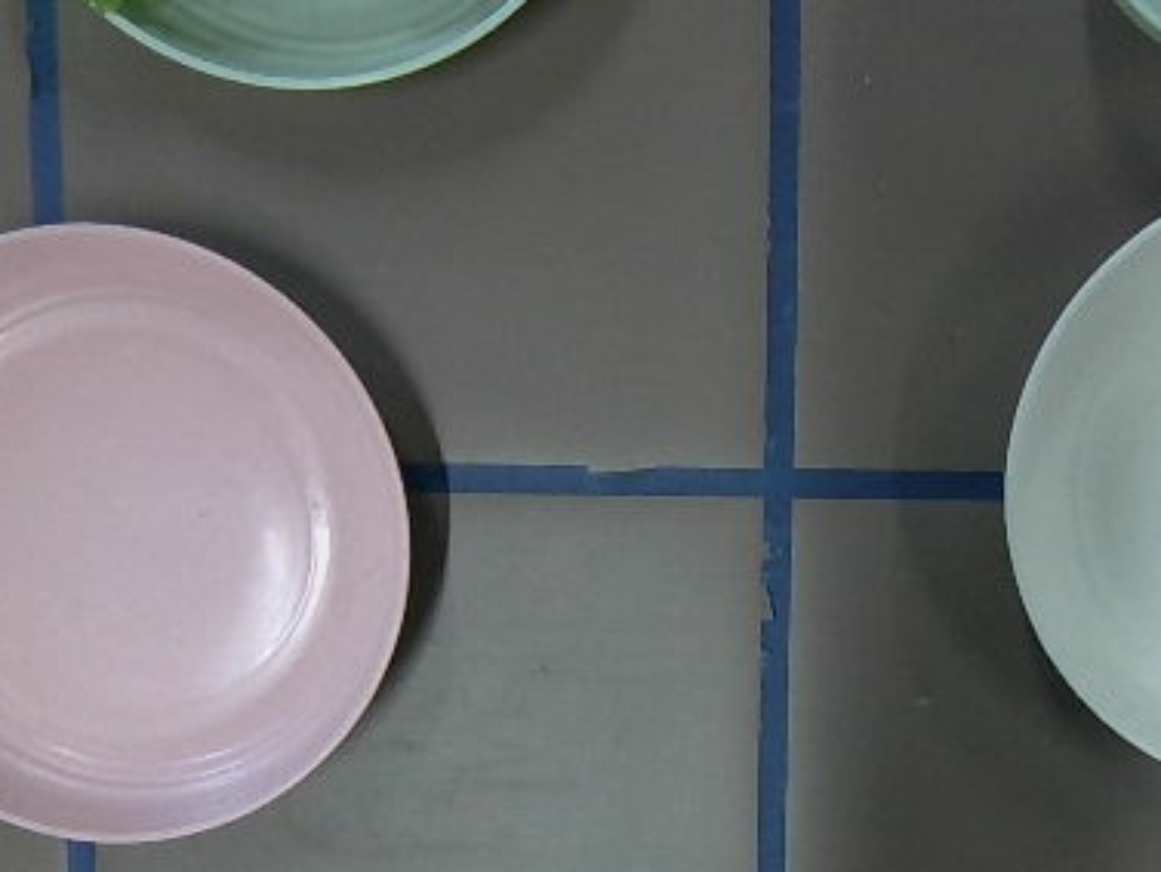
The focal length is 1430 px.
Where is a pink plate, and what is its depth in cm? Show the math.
Location: (106, 525)
Edge pixels: (103, 226), (103, 839)
Span in pixels = 839 − 226 = 613 px
True span ≈ 20.2 cm
Depth = focal length × true span ÷ span in pixels = 1430 × 20.2 ÷ 613 = 47.1 cm
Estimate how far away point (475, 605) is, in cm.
49.2
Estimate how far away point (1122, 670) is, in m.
0.47
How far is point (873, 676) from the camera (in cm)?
49.3
